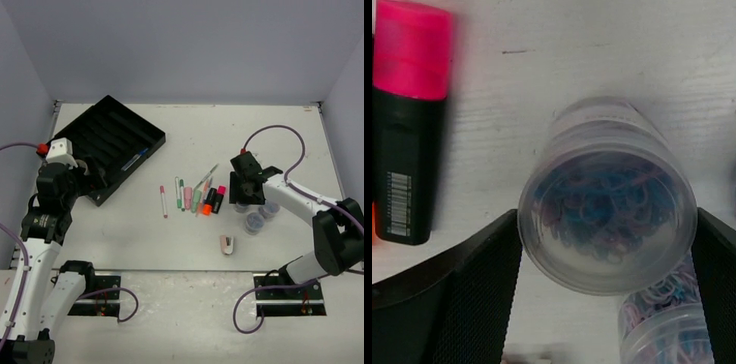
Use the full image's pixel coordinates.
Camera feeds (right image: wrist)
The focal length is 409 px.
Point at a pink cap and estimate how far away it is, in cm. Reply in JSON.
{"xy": [412, 50], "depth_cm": 14.5}
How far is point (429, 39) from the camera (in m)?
0.145
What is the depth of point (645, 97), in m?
0.170
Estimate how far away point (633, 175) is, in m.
0.131
